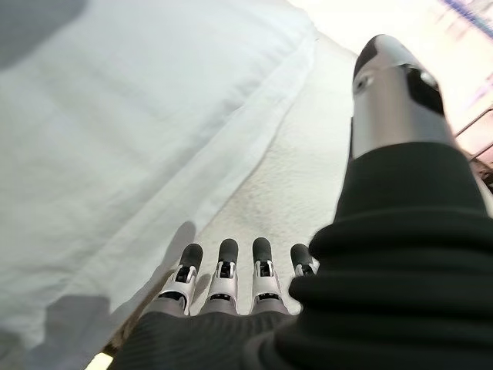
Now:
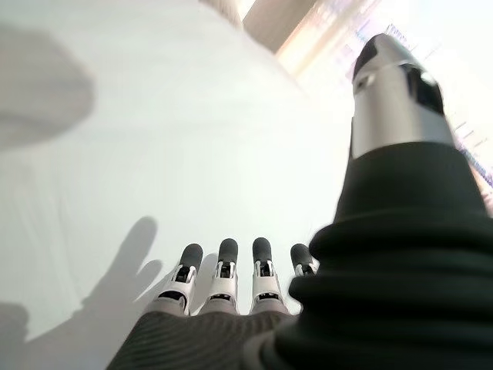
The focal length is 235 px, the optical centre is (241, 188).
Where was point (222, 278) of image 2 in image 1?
on the gripper
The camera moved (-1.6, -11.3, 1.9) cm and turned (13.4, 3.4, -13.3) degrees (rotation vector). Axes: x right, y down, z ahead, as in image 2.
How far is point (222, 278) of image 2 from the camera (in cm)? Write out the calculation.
Match in image 1: it moves with the camera, so can't triangulate
Depth ≈ 11.1 cm
